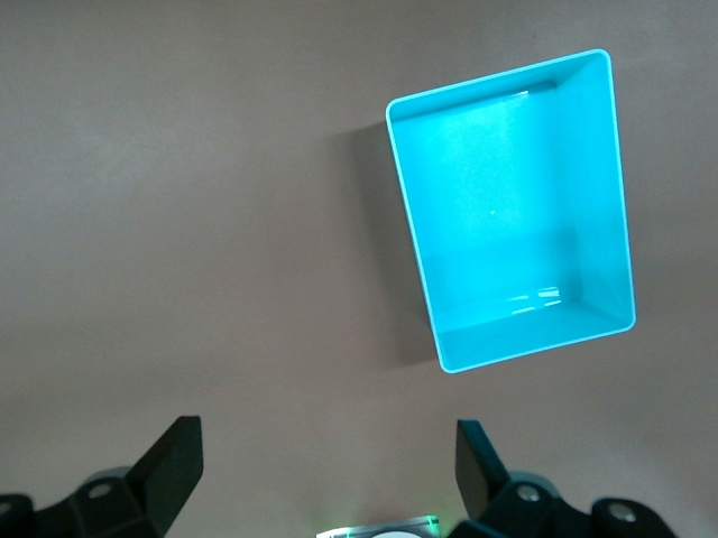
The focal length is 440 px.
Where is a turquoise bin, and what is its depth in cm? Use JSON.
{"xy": [511, 206], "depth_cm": 58.0}
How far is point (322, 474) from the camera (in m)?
0.664
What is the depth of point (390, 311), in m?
0.609
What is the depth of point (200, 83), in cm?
53.6
